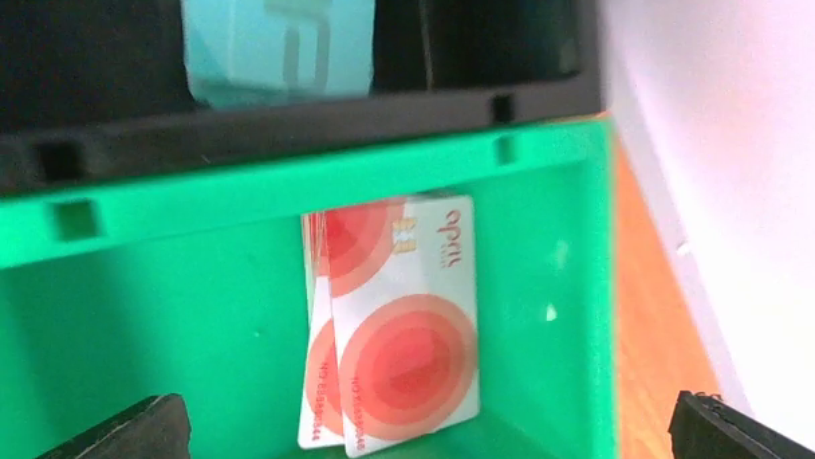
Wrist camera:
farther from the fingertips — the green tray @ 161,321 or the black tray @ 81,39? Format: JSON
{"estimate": "black tray"}

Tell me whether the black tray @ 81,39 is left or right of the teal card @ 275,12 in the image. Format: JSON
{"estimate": "left"}

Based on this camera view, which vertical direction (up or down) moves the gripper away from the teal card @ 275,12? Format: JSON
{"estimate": "down"}

